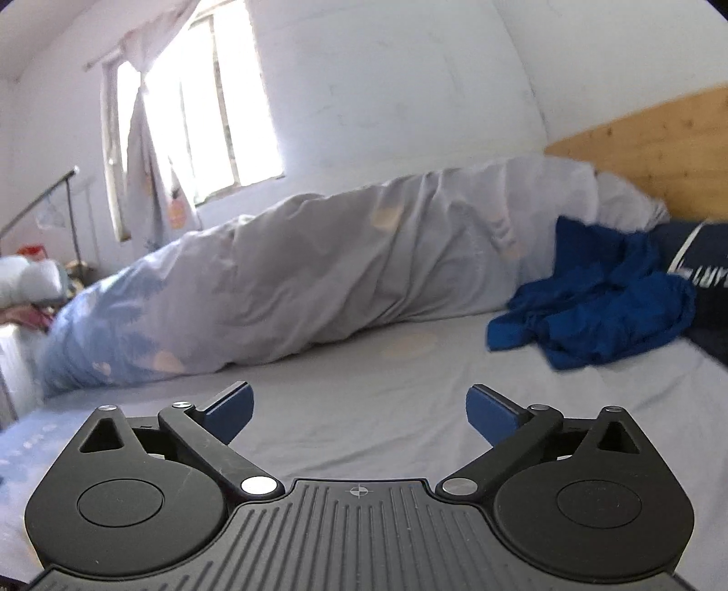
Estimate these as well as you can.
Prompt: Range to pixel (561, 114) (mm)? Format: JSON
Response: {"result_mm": 919}

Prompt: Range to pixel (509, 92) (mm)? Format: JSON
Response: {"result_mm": 1052}

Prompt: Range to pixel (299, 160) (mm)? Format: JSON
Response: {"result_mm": 1220}

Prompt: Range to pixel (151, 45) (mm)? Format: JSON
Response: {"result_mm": 1055}

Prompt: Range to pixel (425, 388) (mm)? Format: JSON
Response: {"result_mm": 417}

